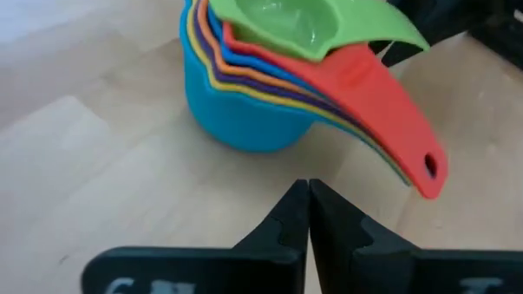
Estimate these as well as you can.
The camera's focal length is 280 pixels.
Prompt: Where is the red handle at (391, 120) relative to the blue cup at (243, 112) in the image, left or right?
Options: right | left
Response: right

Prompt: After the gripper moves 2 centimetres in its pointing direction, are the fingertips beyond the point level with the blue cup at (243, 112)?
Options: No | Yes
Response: No

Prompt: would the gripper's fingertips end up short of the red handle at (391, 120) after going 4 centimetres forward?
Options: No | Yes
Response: No

